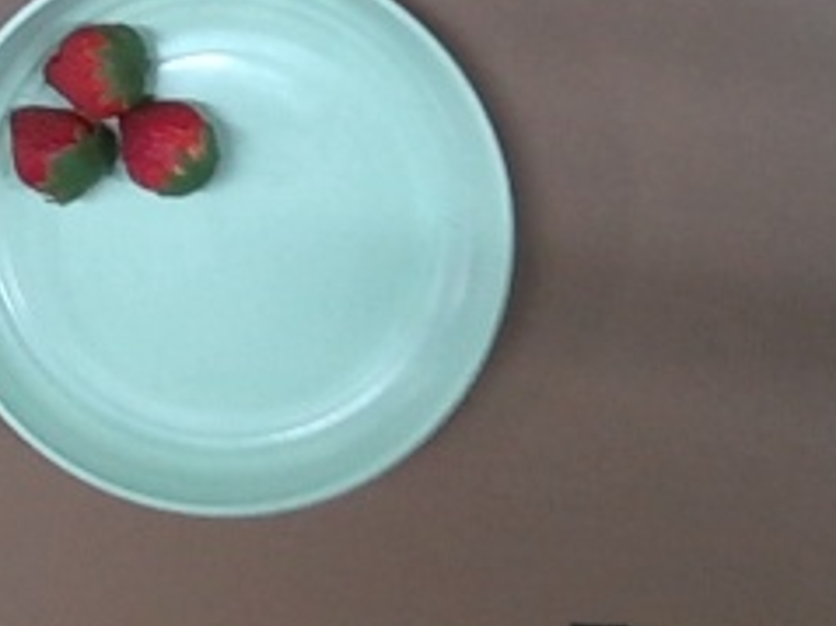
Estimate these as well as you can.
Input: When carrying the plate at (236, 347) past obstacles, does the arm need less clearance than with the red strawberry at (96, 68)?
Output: No
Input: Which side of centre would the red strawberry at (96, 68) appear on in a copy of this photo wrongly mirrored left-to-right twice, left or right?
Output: Left
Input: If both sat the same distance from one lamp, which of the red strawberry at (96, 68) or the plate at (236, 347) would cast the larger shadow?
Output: The plate
